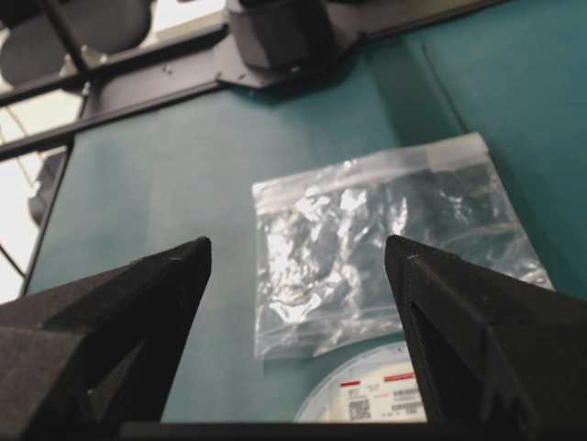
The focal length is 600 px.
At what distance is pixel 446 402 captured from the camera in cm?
11.3

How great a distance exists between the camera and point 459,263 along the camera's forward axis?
0.378 ft

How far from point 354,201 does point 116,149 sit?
1.105 ft

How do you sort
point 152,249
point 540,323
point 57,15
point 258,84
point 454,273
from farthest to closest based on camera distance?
point 57,15 → point 258,84 → point 152,249 → point 454,273 → point 540,323

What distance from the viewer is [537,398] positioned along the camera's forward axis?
0.07 m

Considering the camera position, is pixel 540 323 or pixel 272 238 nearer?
pixel 540 323

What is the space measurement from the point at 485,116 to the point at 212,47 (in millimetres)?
437

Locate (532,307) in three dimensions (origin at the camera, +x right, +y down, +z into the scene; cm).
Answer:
(3.6, 1.1, 8.7)

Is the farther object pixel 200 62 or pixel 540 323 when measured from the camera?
pixel 200 62

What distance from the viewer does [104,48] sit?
1486 millimetres

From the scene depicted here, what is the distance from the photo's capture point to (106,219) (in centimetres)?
63.7

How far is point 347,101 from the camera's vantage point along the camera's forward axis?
26.39 inches

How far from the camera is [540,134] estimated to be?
0.55 meters

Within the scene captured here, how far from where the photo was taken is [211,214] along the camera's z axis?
59.6cm

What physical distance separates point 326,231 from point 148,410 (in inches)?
16.34

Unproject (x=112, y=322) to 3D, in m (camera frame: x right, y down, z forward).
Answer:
(-0.031, 0.016, 0.105)

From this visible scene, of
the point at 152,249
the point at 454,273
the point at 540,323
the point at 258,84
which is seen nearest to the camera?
the point at 540,323

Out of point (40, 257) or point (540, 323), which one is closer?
point (540, 323)

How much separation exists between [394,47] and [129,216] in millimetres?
373

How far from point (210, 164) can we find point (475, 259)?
12.37 inches

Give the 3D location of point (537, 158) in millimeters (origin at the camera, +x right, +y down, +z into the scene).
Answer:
(220, -63, 529)

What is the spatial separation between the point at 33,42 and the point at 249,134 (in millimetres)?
1221

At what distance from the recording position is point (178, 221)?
0.60 metres
